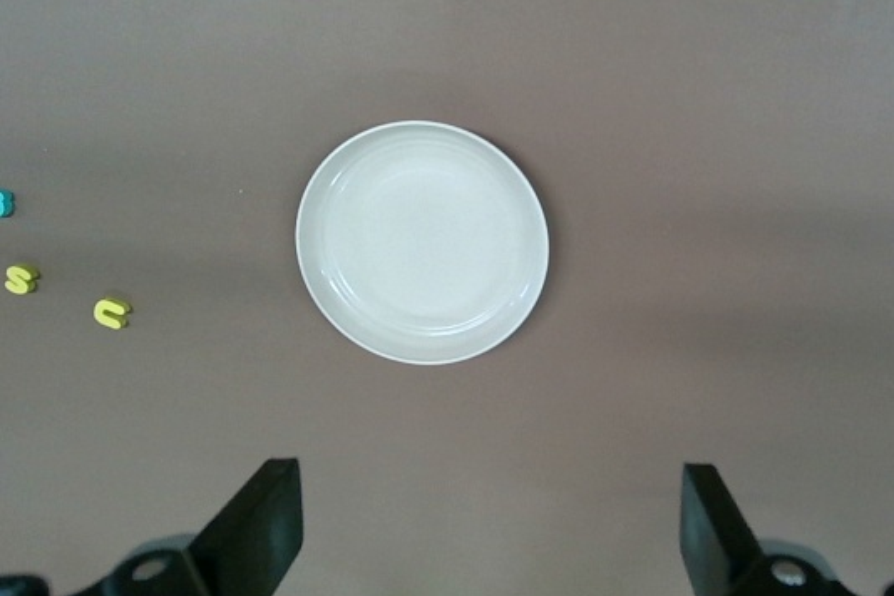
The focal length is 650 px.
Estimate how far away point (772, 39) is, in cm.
48.1
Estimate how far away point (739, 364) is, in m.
0.554
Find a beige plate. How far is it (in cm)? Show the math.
Position in the image: (422, 241)
Endpoints: (295, 242), (548, 242)
Span in pixels = 548 − 295 = 253 px
Actual span ≈ 20.0 cm
Distance from the camera = focal length × actual span / span in pixels = 650 × 20.0 / 253 = 51.4 cm
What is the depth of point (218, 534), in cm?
11.6
